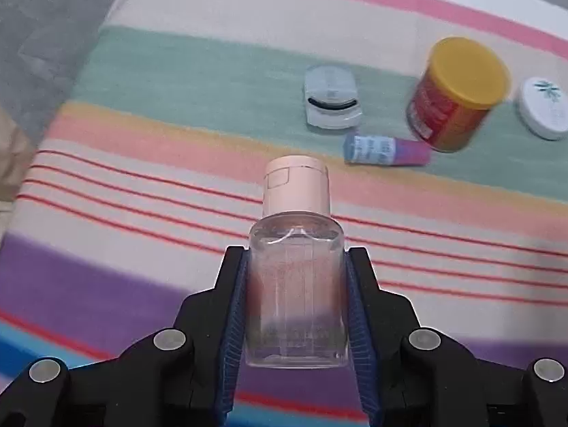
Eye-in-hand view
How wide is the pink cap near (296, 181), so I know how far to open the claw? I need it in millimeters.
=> 19 millimeters, roughly.
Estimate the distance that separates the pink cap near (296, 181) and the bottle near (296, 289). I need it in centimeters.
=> Just about 3.1 centimeters.
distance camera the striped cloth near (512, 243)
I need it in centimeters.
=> I'd estimate 25.6 centimeters.
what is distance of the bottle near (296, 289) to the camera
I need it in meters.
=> Estimated at 0.111 meters.
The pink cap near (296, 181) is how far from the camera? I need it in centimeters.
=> About 12.2 centimeters from the camera.
